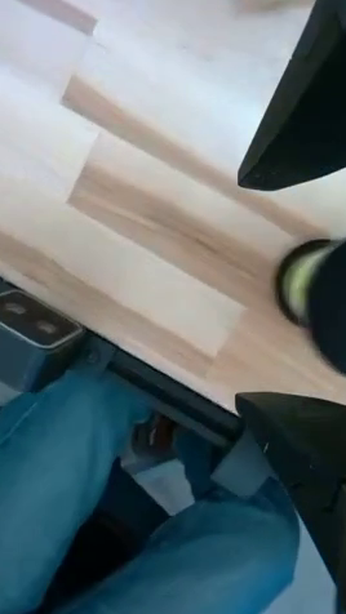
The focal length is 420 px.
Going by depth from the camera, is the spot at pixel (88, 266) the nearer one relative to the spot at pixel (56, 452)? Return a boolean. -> True
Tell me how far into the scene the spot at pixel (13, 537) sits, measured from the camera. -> ~0.452 m.
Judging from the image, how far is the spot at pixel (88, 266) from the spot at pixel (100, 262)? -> ~0.007 m.
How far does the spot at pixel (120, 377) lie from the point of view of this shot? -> ~0.233 m.
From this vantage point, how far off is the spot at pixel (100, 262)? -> ~0.228 m.
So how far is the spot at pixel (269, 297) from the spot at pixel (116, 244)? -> ~0.085 m.
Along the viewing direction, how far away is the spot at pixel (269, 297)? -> ~0.218 m.
